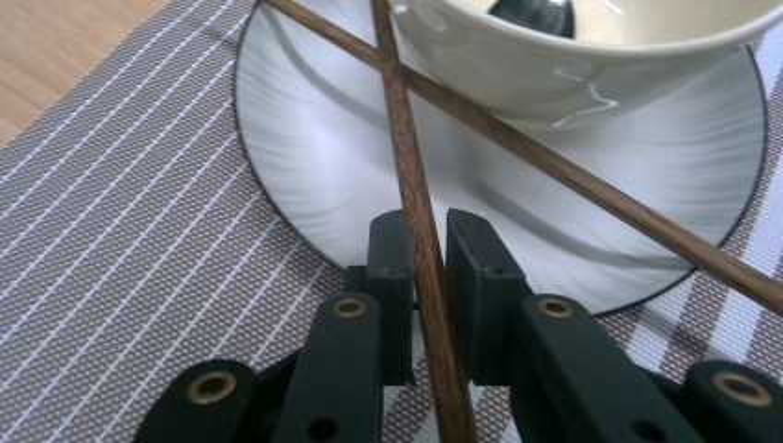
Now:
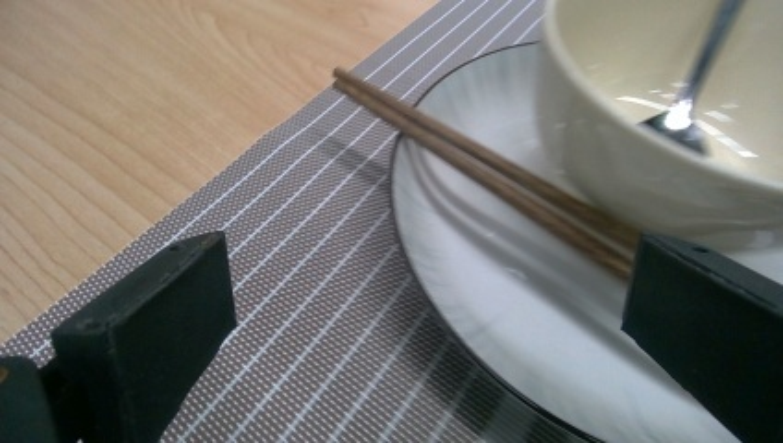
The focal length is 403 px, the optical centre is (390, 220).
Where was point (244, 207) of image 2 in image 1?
[114, 109]
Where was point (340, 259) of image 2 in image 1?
[212, 154]
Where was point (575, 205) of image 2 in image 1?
[417, 81]
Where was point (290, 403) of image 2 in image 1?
[161, 287]
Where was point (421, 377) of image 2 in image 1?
[283, 258]
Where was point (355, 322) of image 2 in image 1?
[223, 212]
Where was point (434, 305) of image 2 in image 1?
[264, 187]
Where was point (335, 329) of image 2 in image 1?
[204, 220]
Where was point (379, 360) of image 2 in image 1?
[245, 246]
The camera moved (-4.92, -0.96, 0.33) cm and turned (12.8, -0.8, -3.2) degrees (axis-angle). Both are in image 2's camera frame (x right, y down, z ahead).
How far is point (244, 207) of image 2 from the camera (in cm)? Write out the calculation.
In image 1: (114, 109)
Lens distortion: small
With the camera's turn undone = (114, 109) rotated by (-12.8, 0.8, 3.2) degrees = (136, 188)
Disparity in x = 136 - 244 = -108 px
Pixels from centre = 136 - 390 = -254 px
Depth = (focal length * move right - pixels from centre * move ahead) / disparity = (403 * (-4.92) - (-254) * 0.33) / (-108) = (-1982.76 - (-83.82)) / (-108) = -1898.94 / (-108) = 17.6 cm
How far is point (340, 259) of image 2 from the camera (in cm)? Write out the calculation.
In image 1: (212, 154)
Lens distortion: small
With the camera's turn undone = (212, 154) rotated by (-12.8, 0.8, 3.2) degrees = (222, 235)
Disparity in x = 222 - 340 = -118 px
Pixels from centre = 222 - 390 = -168 px
Depth = (focal length * move right - pixels from centre * move ahead) / disparity = (403 * (-4.92) - (-168) * 0.33) / (-118) = (-1982.76 - (-55.44)) / (-118) = -1927.32 / (-118) = 16.3 cm
